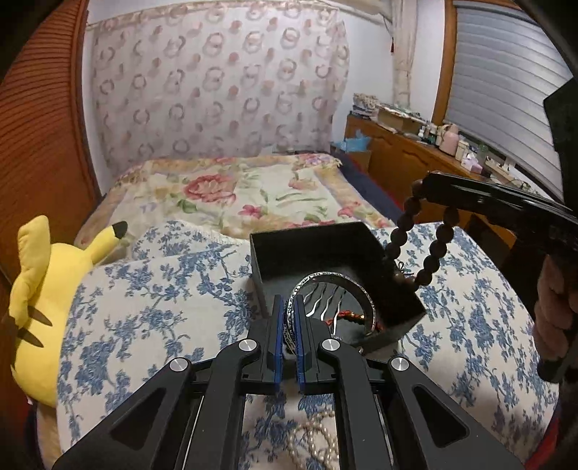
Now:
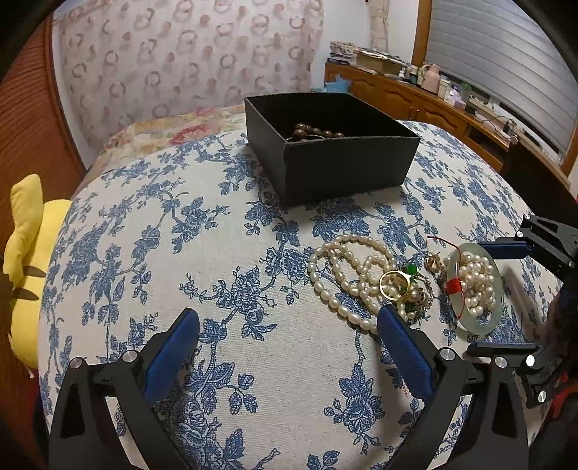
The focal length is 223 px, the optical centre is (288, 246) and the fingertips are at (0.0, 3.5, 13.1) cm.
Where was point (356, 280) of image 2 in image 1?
[325, 449]
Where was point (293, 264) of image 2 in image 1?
[277, 433]
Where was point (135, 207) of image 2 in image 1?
[139, 335]
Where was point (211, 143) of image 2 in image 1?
[215, 266]
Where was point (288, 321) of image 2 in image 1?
out of view
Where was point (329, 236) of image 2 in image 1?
[311, 410]
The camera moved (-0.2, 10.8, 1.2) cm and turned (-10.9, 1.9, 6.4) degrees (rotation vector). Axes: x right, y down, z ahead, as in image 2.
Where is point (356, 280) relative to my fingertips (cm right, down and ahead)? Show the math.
Match in image 1: (325, 449)
Lens distortion: too large to triangulate
Depth: about 13.4 cm
Right of the camera = (x - centre x) * depth / focal length = (356 - 288) * 13.4 / 223 = 4.1 cm
Down from the camera = (y - centre y) * depth / focal length = (280 - 246) * 13.4 / 223 = 2.0 cm
From the fingertips = (right, down, depth) - fingertips = (4.1, 2.0, 13.4) - (0.0, 3.5, 13.1) = (4.1, -1.5, 0.3) cm
Between the fingers? maybe
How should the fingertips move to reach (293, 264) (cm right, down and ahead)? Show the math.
Match in image 1: (277, 433)
Lens distortion: too large to triangulate
Depth: about 14.0 cm
Right of the camera = (x - centre x) * depth / focal length = (293 - 288) * 14.0 / 223 = 0.3 cm
Down from the camera = (y - centre y) * depth / focal length = (264 - 246) * 14.0 / 223 = 1.1 cm
From the fingertips = (right, down, depth) - fingertips = (0.3, 1.1, 14.0) - (0.0, 3.5, 13.1) = (0.3, -2.4, 0.9) cm
Between the fingers? no
